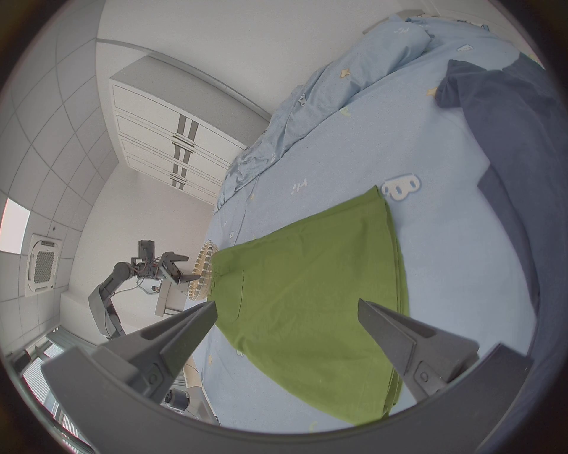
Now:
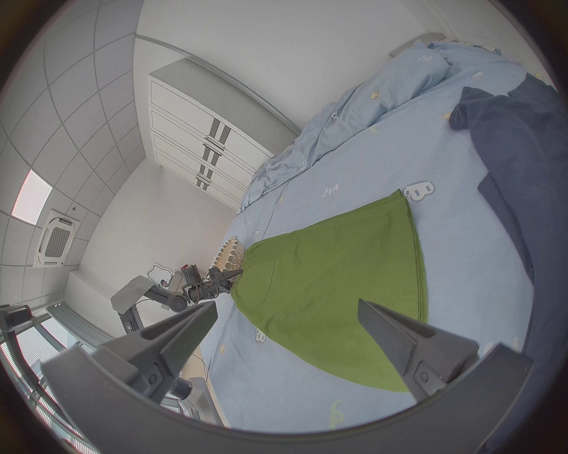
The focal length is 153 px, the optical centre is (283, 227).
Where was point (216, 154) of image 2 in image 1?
[188, 152]
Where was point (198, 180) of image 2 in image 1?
[173, 180]
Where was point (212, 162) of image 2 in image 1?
[185, 160]
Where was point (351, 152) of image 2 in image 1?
[321, 140]
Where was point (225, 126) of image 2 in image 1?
[193, 121]
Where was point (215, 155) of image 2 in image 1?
[187, 153]
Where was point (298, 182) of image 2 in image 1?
[268, 177]
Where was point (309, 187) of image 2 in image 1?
[278, 183]
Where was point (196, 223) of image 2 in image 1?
[178, 224]
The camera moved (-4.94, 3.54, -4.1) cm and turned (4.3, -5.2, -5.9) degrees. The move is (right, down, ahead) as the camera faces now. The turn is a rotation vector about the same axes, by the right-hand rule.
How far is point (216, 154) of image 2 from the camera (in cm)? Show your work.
Same point in image 1: (188, 152)
Lens distortion: too large to triangulate
Depth by eye ≈ 153.1 cm
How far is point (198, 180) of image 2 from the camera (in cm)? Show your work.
Same point in image 1: (173, 180)
Lens distortion: too large to triangulate
Depth by eye ≈ 216.4 cm
